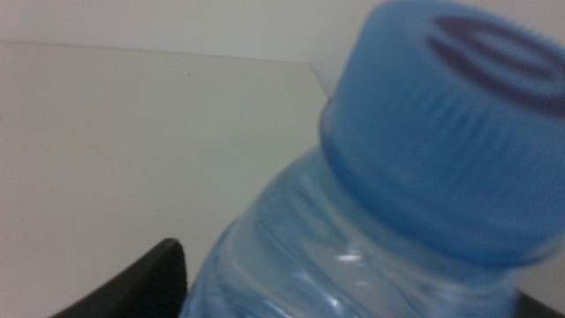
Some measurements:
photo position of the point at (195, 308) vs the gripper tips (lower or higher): lower
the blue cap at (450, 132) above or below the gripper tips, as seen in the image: above
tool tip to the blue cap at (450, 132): 221mm
